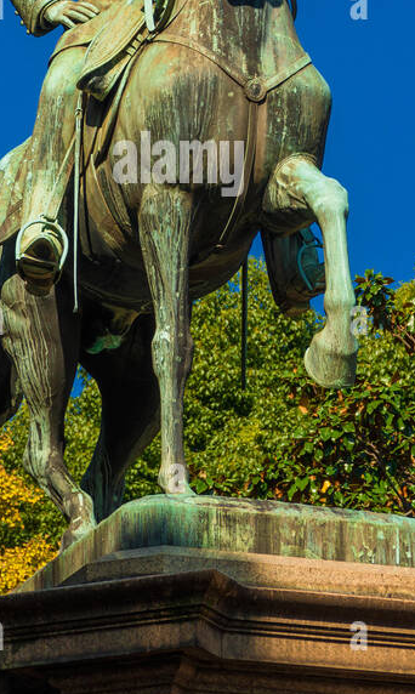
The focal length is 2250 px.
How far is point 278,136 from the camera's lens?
9952 mm

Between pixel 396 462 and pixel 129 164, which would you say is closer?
pixel 129 164

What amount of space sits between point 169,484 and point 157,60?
76.4 inches

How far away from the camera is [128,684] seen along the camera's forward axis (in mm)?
8716

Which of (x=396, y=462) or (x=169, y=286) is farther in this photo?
(x=396, y=462)

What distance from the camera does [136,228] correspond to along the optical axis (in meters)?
10.2

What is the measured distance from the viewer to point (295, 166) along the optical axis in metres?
9.88

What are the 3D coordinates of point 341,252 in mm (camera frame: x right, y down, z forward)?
(568, -398, 9516)

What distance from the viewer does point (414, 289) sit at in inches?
1246

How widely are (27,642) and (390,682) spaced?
4.70 feet

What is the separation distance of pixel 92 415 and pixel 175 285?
27515 mm

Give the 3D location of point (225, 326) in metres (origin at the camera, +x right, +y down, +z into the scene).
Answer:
(0.30, -0.34, 38.55)

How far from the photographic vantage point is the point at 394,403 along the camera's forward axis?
69.1 ft

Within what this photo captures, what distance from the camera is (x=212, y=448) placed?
34708mm

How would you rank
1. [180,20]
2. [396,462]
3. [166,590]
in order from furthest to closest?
[396,462], [180,20], [166,590]

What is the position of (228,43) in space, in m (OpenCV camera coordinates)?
(0.10, -1.36, 10.00)

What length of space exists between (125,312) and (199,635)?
123 inches

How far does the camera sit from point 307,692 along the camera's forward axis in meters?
8.82

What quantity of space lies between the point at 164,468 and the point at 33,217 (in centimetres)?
161

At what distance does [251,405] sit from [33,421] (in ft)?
84.5

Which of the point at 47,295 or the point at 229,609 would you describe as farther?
the point at 47,295

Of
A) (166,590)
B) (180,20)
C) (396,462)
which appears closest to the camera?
(166,590)

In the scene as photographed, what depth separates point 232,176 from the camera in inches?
390
